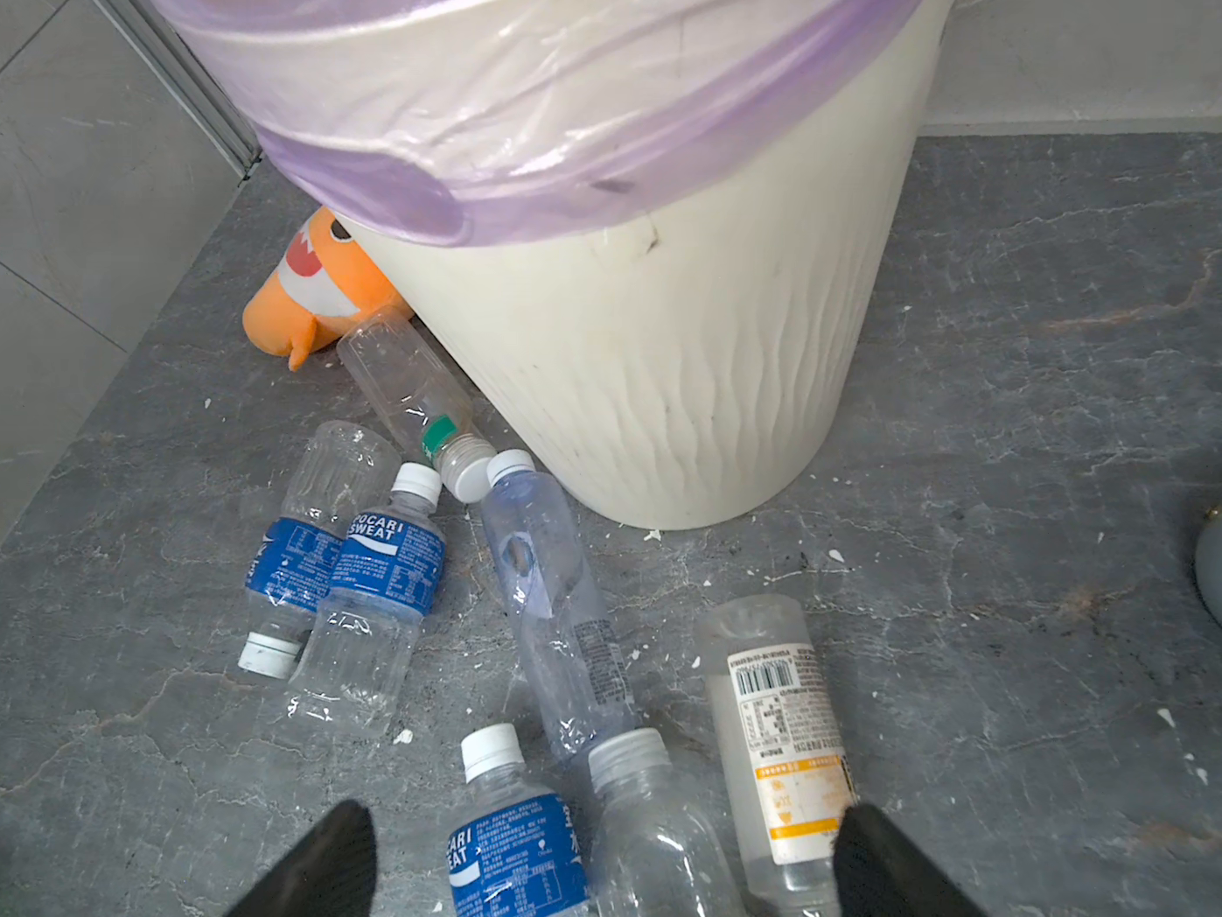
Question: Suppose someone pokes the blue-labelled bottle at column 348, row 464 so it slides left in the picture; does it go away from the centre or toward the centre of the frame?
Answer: away from the centre

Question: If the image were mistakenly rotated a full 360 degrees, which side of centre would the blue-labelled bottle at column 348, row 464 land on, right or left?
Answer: left

